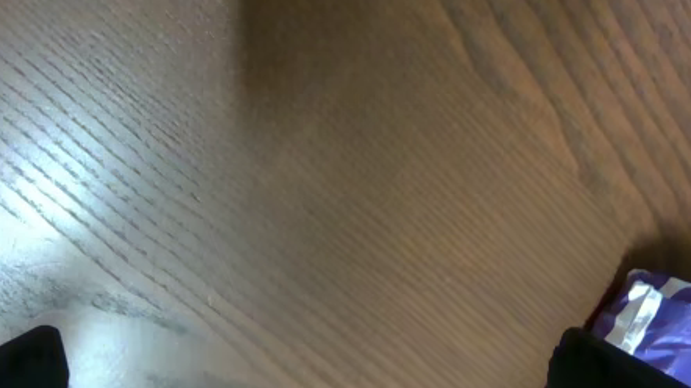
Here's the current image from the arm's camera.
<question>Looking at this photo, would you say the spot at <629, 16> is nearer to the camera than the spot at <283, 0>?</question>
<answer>No.</answer>
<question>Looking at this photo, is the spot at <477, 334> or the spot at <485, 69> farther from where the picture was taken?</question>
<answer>The spot at <477, 334>.</answer>
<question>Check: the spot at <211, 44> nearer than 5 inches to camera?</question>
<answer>No.</answer>
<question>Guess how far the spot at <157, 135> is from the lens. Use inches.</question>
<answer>8.3 inches.</answer>
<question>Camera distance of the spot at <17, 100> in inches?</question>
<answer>7.6 inches.</answer>
